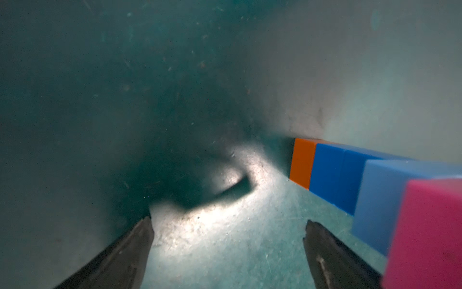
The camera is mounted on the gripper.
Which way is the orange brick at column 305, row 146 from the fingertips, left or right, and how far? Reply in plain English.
Seen from the wrist camera, the orange brick is offset from the fingertips by 5.3 cm right.
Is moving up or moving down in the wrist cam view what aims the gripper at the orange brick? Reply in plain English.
To point right at the orange brick, the image-frame shift for the gripper is up.
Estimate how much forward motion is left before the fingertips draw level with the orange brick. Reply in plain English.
The along-axis distance from the fingertips to the orange brick works out to 3.6 cm.
